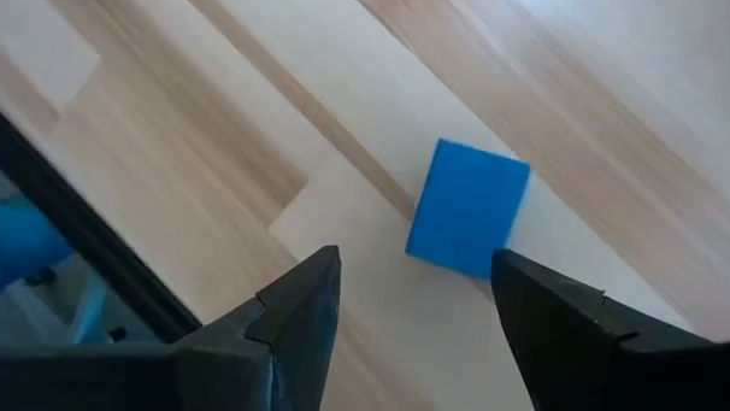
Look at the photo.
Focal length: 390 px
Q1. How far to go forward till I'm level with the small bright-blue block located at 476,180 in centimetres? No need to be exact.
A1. 2cm.

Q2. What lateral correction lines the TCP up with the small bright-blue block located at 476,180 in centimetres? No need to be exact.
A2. Right: 2cm.

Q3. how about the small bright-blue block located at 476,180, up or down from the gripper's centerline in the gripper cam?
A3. Up.

